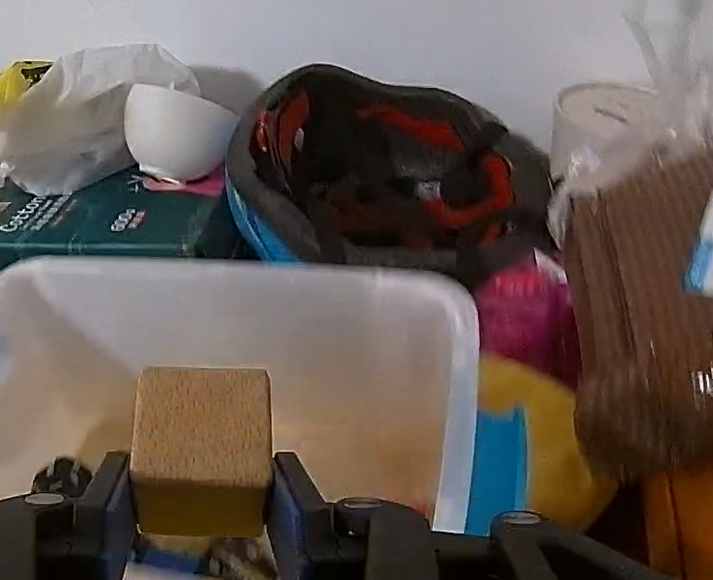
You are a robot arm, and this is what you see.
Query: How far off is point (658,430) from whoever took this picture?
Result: About 12.6 inches from the camera.
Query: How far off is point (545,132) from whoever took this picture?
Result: About 23.8 inches from the camera.
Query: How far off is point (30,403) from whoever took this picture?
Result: About 15.6 inches from the camera.
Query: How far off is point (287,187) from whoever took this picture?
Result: About 19.7 inches from the camera.
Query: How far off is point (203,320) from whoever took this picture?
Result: About 15.3 inches from the camera.
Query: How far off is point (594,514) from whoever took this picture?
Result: About 14.0 inches from the camera.
